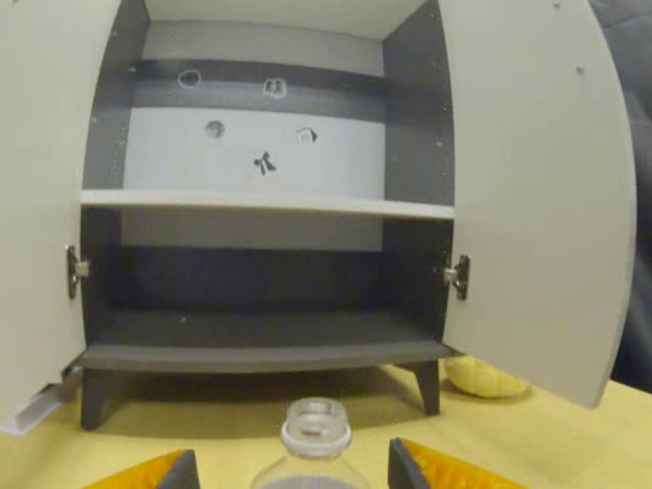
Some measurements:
The cabinet located at (264, 181) sits 0.365 m from the camera.
Pixel (470, 271) sits 0.271 m from the camera.
Pixel (485, 478) sits 0.097 m from the camera.
Pixel (264, 29) sits 0.341 m from the camera.
Pixel (103, 360) sits 0.217 m from the camera.
Pixel (293, 177) sits 0.374 m from the camera.
Looking through the camera, pixel (282, 176) is about 0.370 m away.
